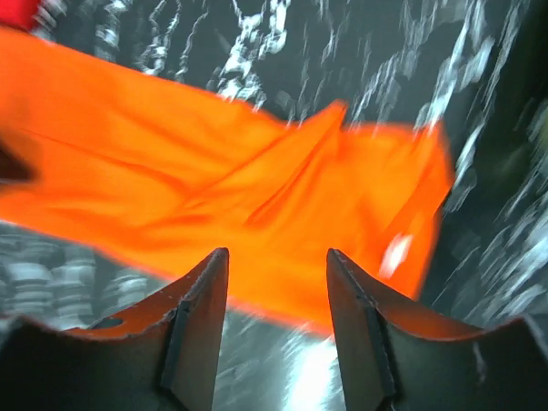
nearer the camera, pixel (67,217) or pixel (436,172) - Pixel (436,172).
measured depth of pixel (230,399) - 36.6 centimetres.
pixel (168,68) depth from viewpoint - 41.3 centimetres.
